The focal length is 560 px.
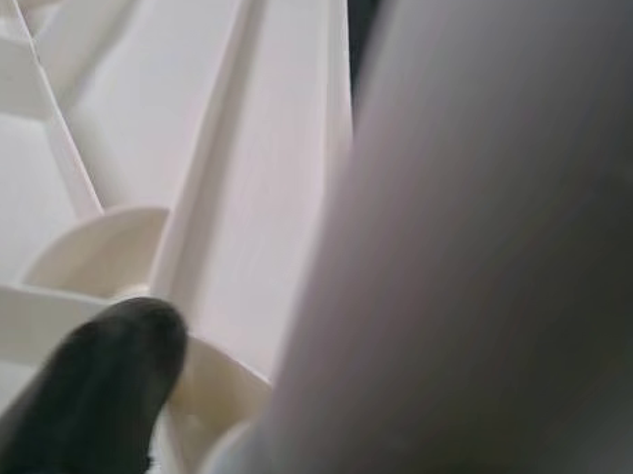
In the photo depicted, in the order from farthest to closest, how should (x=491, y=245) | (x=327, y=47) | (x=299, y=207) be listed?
(x=327, y=47), (x=299, y=207), (x=491, y=245)

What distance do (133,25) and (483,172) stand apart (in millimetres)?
222

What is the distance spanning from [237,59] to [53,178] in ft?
0.32

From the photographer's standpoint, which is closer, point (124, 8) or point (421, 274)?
point (421, 274)

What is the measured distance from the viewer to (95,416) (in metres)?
0.06

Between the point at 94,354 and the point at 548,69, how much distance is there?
0.06m

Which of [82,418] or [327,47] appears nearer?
[82,418]

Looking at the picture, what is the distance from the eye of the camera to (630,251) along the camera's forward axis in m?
0.05

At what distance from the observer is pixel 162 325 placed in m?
0.08

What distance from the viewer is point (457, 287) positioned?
6.4 cm

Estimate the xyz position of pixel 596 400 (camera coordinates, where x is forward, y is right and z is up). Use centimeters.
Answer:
(6.1, 2.9, -1.7)

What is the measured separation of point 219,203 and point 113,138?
4.5 cm

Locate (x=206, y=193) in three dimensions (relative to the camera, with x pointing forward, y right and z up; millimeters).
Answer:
(164, -33, 13)

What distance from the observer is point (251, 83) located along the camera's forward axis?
217mm

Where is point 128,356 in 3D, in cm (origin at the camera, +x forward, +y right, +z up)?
(7.1, -2.5, -1.6)

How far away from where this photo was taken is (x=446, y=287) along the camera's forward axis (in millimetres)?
65

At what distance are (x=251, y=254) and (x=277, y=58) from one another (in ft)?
0.38

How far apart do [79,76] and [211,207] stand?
0.09 meters

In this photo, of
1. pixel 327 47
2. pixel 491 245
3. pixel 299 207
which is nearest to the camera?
pixel 491 245

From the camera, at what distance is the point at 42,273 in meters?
0.12

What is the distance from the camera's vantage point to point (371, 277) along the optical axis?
0.245 feet

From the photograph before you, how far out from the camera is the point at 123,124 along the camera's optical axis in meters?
0.18
